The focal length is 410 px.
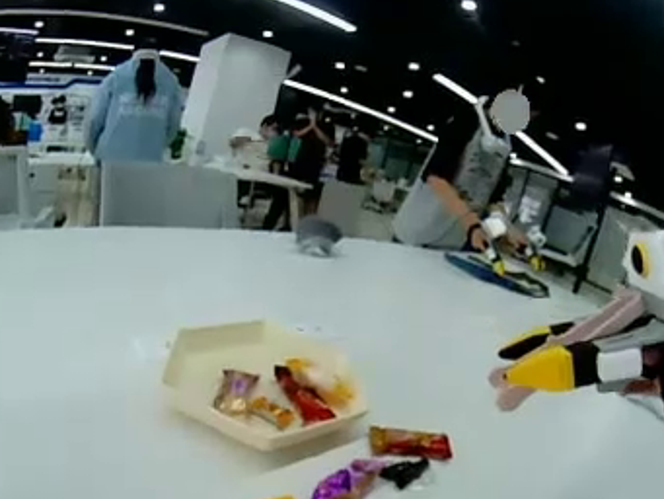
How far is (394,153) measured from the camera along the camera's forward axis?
19.347ft

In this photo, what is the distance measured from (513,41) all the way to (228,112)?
369.0 centimetres

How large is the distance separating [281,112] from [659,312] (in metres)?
4.075

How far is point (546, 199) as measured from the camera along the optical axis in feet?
18.594

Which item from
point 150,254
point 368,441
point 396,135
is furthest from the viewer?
point 396,135

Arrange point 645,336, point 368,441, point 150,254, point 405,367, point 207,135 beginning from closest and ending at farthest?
1. point 645,336
2. point 368,441
3. point 405,367
4. point 150,254
5. point 207,135

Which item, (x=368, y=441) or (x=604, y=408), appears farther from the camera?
(x=604, y=408)

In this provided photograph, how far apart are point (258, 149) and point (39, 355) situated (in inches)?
156.88

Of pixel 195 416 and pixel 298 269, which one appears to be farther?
pixel 298 269

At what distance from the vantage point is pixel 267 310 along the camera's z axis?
2.041ft

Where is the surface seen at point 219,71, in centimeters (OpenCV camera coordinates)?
(-154.2, -252.3, 521.1)

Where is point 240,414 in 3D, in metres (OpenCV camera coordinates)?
(-0.082, 0.141, 0.335)

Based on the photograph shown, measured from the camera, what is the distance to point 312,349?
18.72 inches

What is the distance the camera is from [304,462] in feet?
1.030

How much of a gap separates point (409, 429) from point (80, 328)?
1.334 feet

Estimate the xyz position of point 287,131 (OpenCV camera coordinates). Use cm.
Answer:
(-45.7, -121.7, 410.4)

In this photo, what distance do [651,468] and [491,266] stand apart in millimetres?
1007

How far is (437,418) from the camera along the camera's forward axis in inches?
16.99

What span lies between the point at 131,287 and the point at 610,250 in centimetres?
645.8

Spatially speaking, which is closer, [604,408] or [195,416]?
[195,416]

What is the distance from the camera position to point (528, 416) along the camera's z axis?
0.482 metres

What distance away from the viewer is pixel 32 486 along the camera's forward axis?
0.666ft

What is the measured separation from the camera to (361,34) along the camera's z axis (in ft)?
15.996
